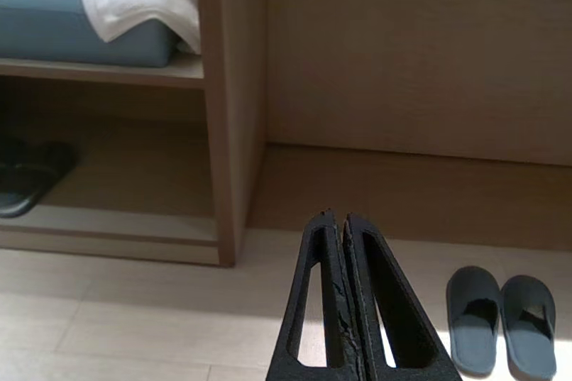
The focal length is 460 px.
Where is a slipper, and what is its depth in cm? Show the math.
Location: (475, 296)
Endpoints: (448, 321), (497, 321)
Size in the image = 497 - 448 = 49 px
Real size ≈ 9.5 cm
Depth = focal length · real size / size in the image = 460 · 9.5 / 49 = 89.2 cm
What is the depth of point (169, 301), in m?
0.945
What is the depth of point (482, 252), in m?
1.091
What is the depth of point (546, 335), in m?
0.899
